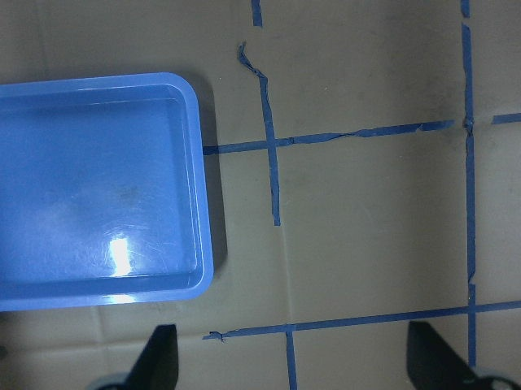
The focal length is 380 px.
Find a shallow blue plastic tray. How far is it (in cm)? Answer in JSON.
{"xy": [103, 205], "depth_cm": 46.7}
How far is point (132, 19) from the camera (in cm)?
43.4
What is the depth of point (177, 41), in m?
0.438
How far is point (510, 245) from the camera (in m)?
0.475
